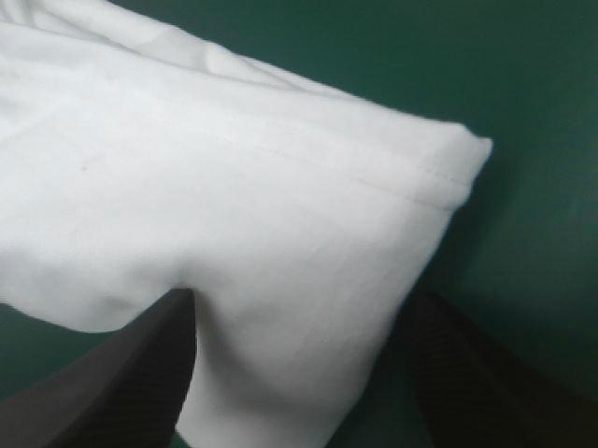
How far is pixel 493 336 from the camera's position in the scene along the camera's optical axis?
11.6 centimetres

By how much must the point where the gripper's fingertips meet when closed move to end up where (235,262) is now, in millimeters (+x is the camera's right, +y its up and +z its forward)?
(-18, 16, 4)

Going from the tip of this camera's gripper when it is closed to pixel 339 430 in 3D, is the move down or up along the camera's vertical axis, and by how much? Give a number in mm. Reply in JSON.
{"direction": "down", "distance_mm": 36}

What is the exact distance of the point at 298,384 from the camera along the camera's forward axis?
0.411ft

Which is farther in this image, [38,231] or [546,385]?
[38,231]

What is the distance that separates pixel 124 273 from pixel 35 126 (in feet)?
0.218

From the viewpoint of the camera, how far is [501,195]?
0.118m

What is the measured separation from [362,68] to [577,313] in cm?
9.1

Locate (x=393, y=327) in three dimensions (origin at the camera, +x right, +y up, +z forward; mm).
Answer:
(27, -35, 129)

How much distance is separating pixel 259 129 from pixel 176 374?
66mm

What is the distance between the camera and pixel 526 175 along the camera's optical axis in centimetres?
11.5

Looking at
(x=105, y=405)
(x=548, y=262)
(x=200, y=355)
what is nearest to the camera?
(x=105, y=405)

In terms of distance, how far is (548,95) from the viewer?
0.115m

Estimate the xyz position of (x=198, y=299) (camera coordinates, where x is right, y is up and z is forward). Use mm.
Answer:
(-29, -28, 132)

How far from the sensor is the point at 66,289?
0.152 m

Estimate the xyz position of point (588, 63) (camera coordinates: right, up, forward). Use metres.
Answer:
(0.069, 0.033, 0.110)

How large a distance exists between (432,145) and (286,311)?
0.184 feet

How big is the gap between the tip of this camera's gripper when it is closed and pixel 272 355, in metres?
0.013

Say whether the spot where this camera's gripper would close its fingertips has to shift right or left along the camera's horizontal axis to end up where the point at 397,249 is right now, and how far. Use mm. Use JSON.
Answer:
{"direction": "right", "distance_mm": 23}

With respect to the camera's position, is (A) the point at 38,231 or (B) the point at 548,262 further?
(A) the point at 38,231

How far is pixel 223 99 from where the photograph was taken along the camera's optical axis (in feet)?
0.443

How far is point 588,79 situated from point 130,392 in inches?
4.67

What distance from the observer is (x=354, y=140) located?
11.7cm

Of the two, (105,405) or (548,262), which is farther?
(548,262)

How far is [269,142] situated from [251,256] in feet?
0.104

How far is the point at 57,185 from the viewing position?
0.509ft

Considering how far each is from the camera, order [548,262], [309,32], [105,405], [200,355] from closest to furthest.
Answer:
[105,405] → [548,262] → [200,355] → [309,32]
